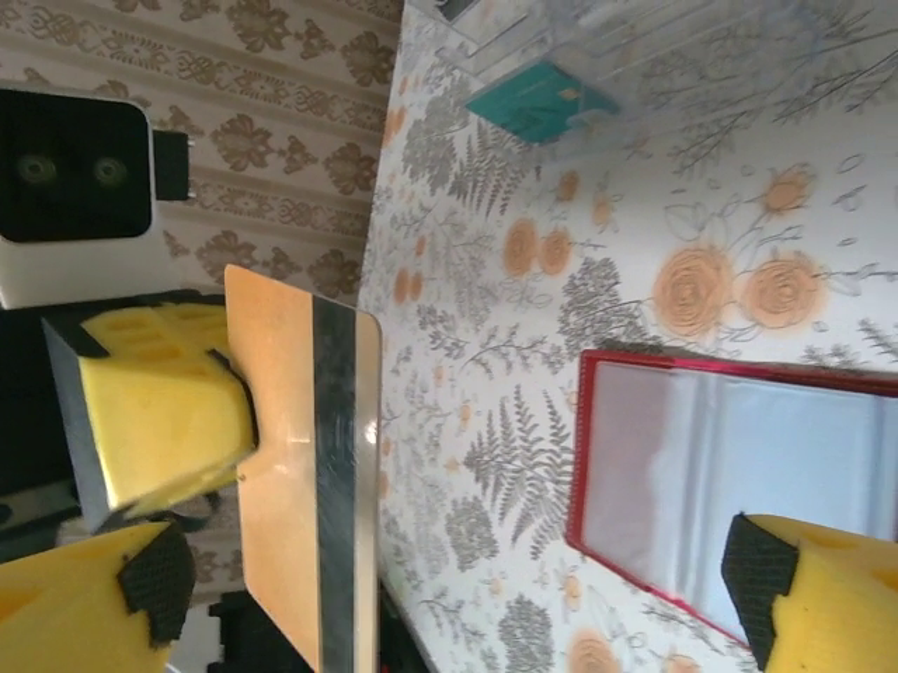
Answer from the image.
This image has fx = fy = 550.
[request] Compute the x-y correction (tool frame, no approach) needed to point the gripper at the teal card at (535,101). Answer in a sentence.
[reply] Move 1.9 in to the right and 2.4 in up to align with the teal card at (535,101).
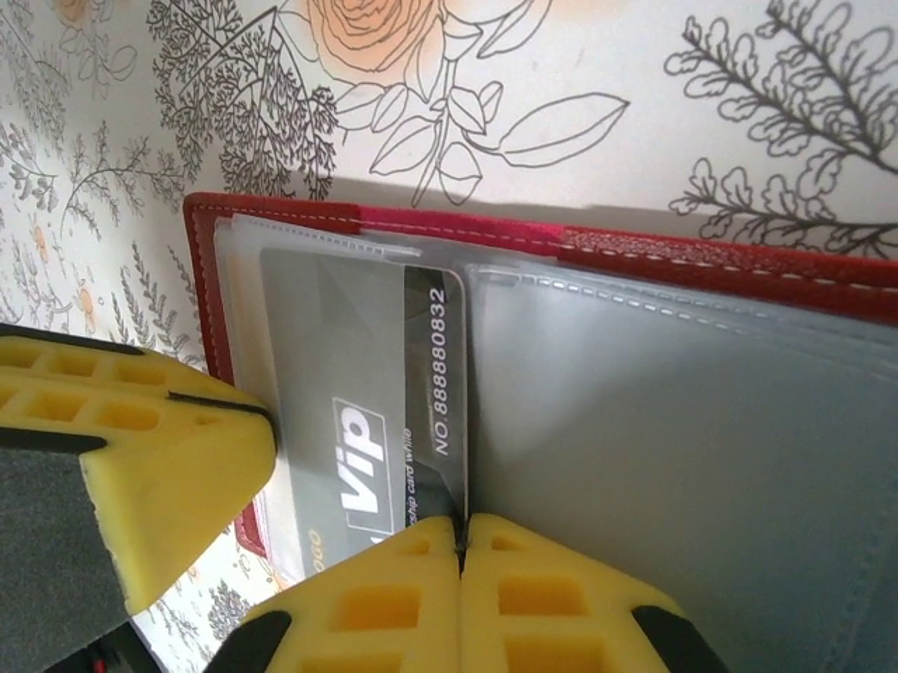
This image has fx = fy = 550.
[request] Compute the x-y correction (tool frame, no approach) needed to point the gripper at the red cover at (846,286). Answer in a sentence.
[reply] Move 1.6 in to the right and 2.1 in up to align with the red cover at (846,286).
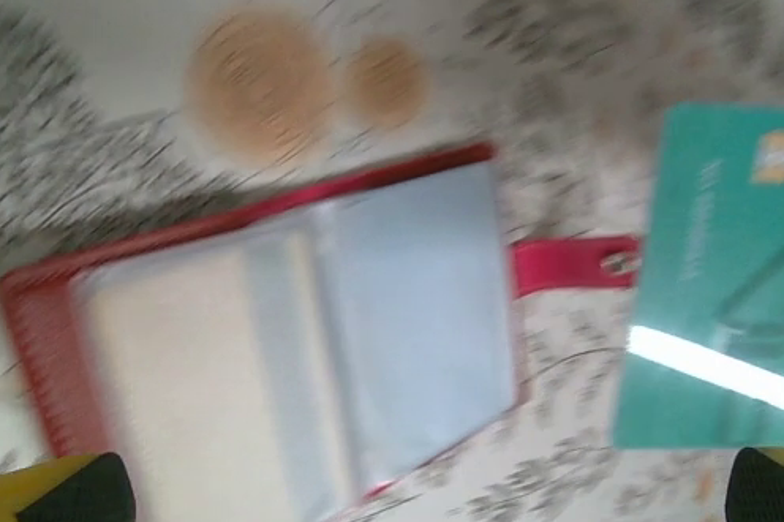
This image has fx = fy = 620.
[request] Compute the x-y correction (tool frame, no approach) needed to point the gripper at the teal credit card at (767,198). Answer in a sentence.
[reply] Move 3.0 in to the right and 0.9 in up to align with the teal credit card at (767,198).
